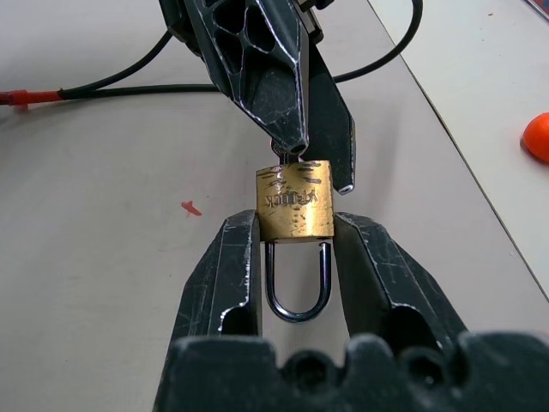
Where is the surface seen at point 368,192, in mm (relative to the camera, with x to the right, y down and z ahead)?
(65, -8, 222)

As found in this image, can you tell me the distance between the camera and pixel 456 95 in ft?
0.898

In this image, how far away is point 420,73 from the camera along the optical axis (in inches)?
11.14

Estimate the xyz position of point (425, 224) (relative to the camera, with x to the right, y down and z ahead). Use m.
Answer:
(0.098, 0.013, 0.213)

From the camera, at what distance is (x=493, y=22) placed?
33.2cm

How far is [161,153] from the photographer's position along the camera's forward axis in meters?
0.228

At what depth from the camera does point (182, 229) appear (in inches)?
7.97

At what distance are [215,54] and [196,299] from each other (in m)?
0.066

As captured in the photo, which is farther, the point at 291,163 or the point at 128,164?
the point at 128,164

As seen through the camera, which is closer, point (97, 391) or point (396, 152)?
point (97, 391)

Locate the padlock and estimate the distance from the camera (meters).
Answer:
(295,201), 0.103 meters

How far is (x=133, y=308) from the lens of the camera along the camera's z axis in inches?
6.95

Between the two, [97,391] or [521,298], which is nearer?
[97,391]

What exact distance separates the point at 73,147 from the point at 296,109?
0.624ft

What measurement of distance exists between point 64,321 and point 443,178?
24.2cm

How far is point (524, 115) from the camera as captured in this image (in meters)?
0.269

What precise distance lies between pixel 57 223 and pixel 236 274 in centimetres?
17.2

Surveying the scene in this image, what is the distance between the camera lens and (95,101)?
0.246m
